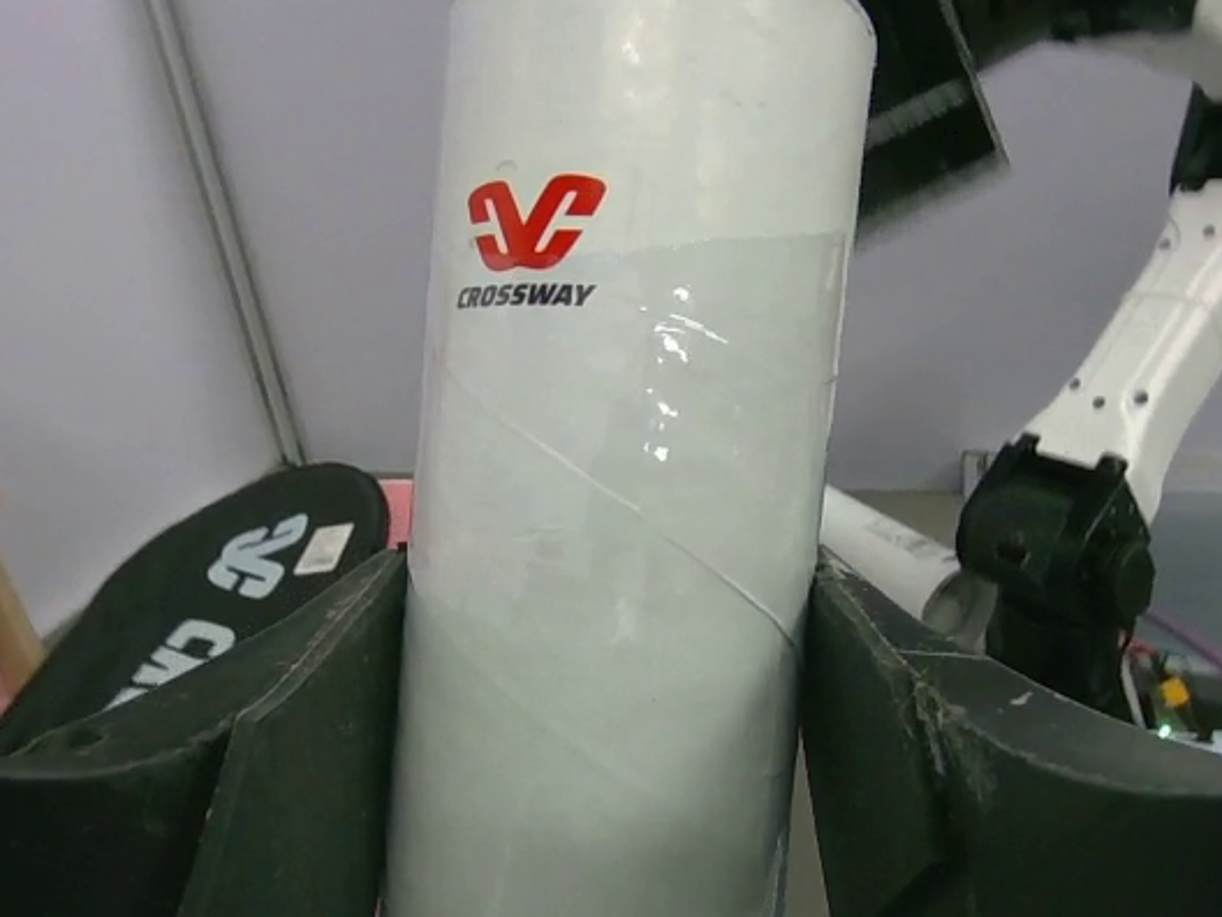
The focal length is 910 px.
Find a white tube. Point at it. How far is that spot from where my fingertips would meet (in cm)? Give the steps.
Where the fingertips would meet: pixel (600, 569), depth ≈ 14.9 cm
White tube: pixel (658, 98), depth ≈ 10.8 cm
Ahead = object depth - fingertip depth = 10.8 - 14.9 = -4.1 cm
Right of the fingertips ≈ 0.7 cm
Down from the fingertips ≈ -6.2 cm
Straight-line distance = √(ahead² + right² + down²) = √((-4.1)² + 0.7² + (-6.2)²) = 7.5 cm
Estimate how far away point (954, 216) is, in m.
0.716
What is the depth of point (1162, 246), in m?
0.494
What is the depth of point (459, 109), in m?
0.122
